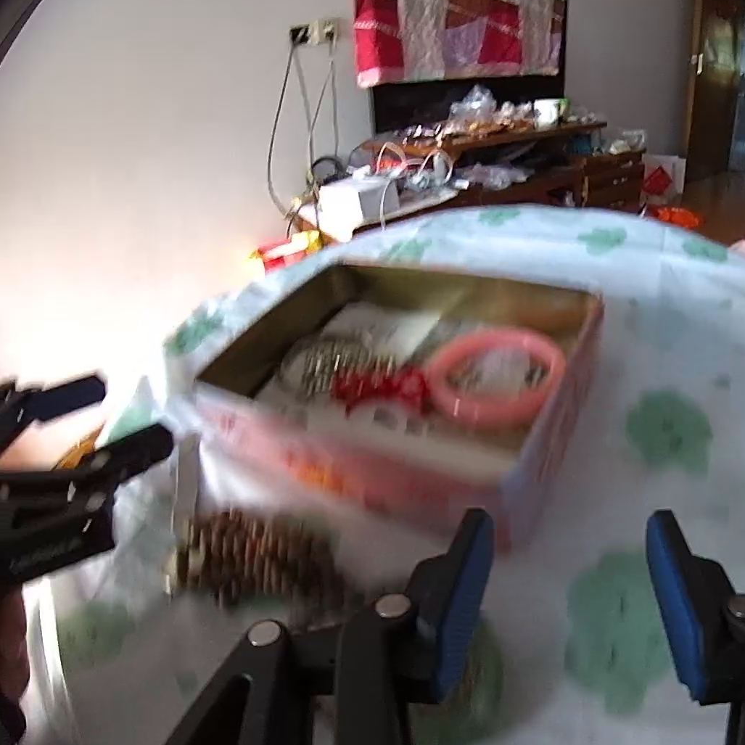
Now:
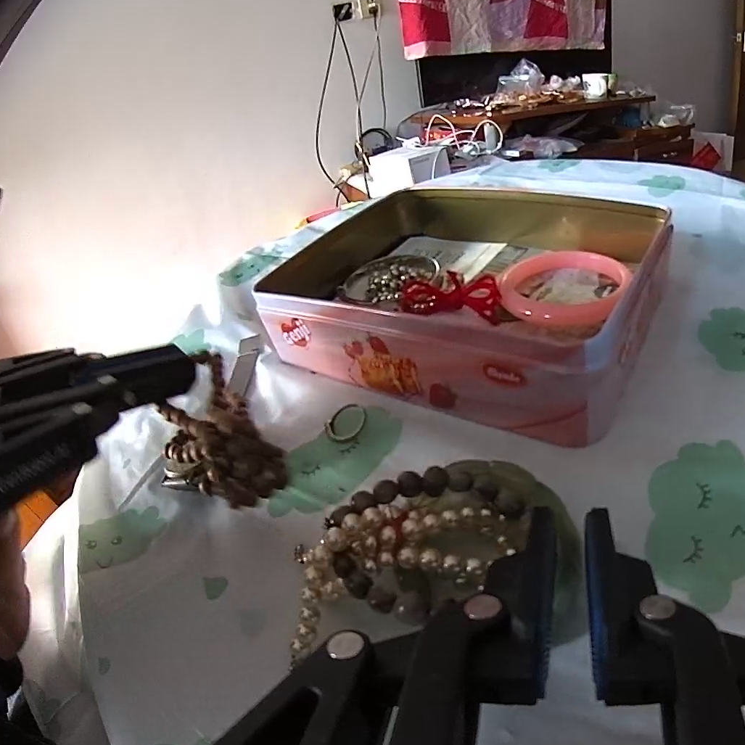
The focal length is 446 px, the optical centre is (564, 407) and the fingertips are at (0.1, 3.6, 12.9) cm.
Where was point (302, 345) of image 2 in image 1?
[241, 442]
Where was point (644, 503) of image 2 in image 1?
[563, 614]
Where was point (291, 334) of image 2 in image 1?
[230, 431]
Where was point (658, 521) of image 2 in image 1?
[576, 632]
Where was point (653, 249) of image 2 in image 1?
[583, 339]
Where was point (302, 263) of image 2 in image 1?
[239, 349]
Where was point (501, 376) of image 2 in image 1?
[428, 491]
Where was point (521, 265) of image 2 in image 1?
[453, 346]
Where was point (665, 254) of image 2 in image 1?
[595, 340]
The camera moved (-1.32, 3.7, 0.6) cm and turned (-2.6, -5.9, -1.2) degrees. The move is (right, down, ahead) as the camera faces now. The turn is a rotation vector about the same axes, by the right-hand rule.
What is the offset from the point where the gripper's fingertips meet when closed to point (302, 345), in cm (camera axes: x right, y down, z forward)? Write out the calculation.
In image 1: (241, 442)
Lens distortion: too large to triangulate
Depth ~ 19.9 cm
Right of the camera ~ -13.5 cm
Down from the camera ~ -3.2 cm
From the fingertips = (right, down, depth) - fingertips = (-13.5, -3.2, 19.9) - (0.1, 3.6, 12.9) = (-13.6, -6.8, 7.0) cm
Between the fingers? no
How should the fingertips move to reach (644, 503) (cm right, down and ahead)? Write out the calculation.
In image 1: (563, 614)
Lens distortion: too large to triangulate
Depth ~ 15.1 cm
Right of the camera = (x - centre x) * depth / focal length = (644 - 564) * 15.1 / 446 = 2.7 cm
Down from the camera = (y - centre y) * depth / focal length = (503 - 407) * 15.1 / 446 = 3.3 cm
From the fingertips = (right, down, depth) - fingertips = (2.7, 3.3, 15.1) - (0.1, 3.6, 12.9) = (2.6, -0.3, 2.2) cm
Between the fingers? no
